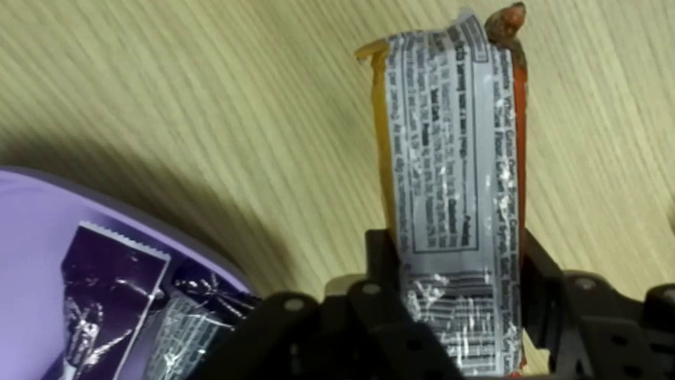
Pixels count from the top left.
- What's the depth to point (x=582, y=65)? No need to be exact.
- Roughly 22 centimeters.
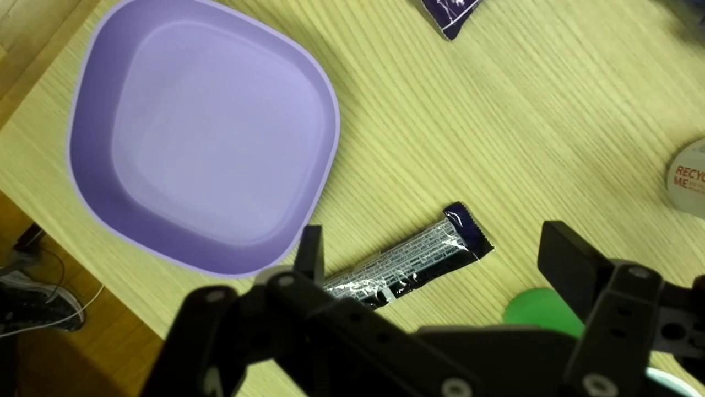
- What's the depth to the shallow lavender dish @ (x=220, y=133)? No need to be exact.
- Roughly 31 centimeters.
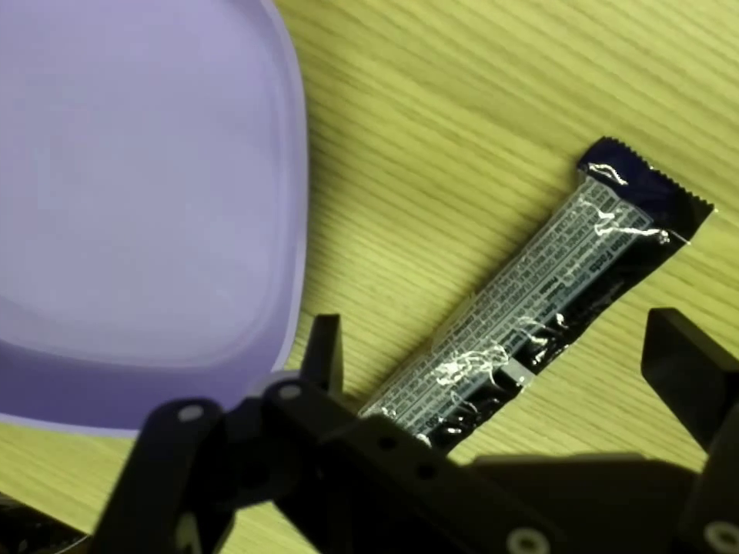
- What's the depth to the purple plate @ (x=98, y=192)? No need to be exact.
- Roughly 22 centimeters.
